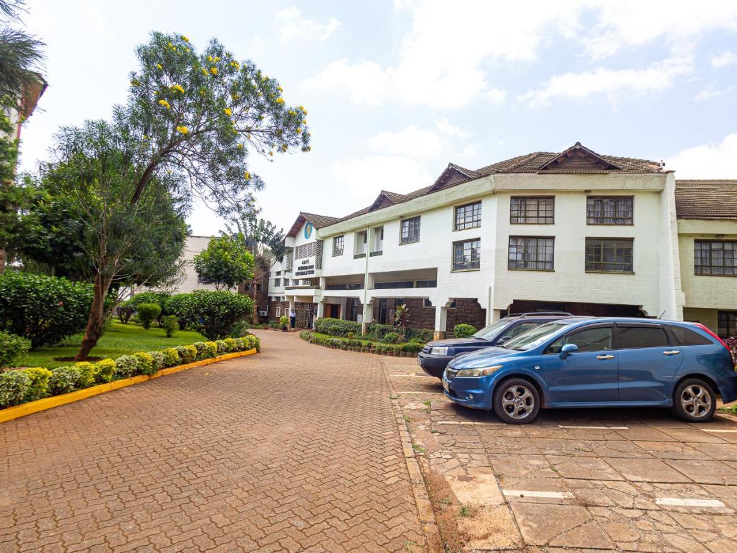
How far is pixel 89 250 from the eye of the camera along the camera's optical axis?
31.4 feet

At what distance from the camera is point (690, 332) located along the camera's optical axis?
617 centimetres

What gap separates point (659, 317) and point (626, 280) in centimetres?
180

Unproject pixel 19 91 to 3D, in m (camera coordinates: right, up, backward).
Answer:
(-3.99, 2.11, -4.53)

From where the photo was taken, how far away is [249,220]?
42.0 ft

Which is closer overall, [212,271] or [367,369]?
[367,369]

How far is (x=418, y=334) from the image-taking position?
19143 millimetres

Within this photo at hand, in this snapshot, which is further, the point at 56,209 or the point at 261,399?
the point at 56,209

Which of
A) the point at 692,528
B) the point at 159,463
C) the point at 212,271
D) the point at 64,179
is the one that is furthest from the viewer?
the point at 212,271

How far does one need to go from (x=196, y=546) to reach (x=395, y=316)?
2026cm

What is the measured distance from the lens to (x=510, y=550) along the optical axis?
286 cm

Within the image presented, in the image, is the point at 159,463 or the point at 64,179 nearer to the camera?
the point at 159,463

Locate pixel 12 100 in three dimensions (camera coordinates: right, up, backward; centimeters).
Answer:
(-416, 206, -465)

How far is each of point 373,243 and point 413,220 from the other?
414cm

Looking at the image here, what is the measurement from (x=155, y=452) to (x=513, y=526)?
161 inches

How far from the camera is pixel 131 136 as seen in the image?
31.0 feet

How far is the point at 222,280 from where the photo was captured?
30.9 meters

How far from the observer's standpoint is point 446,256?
18.5m

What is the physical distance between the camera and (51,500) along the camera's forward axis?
3581mm

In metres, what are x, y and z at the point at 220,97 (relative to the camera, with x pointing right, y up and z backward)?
(-3.89, 4.73, -10.30)

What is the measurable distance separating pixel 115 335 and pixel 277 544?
16783 mm

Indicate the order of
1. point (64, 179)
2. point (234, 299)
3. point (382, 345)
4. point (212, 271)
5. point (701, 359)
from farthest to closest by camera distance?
point (212, 271) → point (382, 345) → point (234, 299) → point (64, 179) → point (701, 359)

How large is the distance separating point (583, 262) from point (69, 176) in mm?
16993
